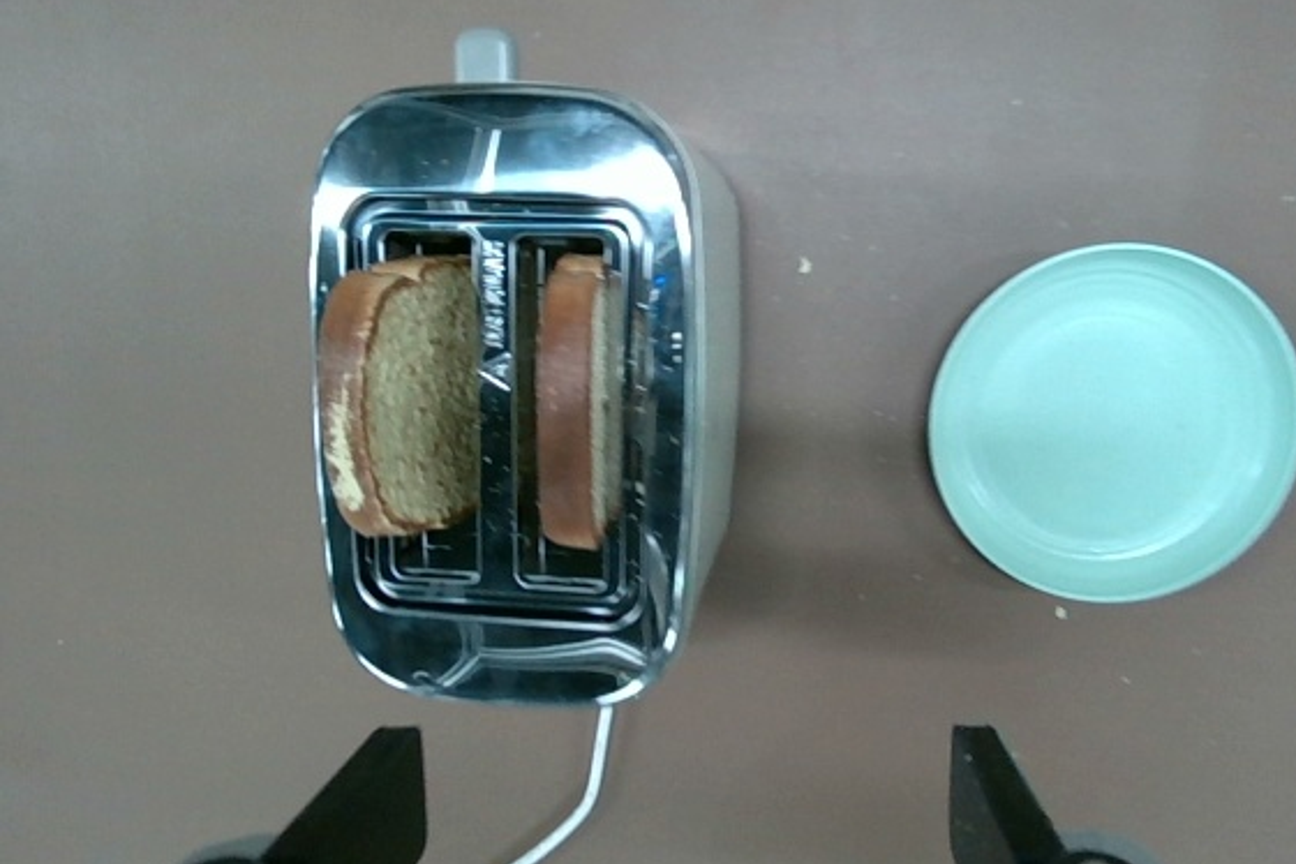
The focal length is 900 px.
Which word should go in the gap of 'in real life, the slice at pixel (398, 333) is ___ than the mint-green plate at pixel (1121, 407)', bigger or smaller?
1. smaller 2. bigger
1
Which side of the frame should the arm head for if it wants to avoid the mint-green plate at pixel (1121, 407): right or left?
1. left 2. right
1
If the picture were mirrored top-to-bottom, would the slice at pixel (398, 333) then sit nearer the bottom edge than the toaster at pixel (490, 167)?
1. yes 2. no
2
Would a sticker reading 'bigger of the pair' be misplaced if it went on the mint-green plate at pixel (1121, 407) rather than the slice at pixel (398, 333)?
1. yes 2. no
2
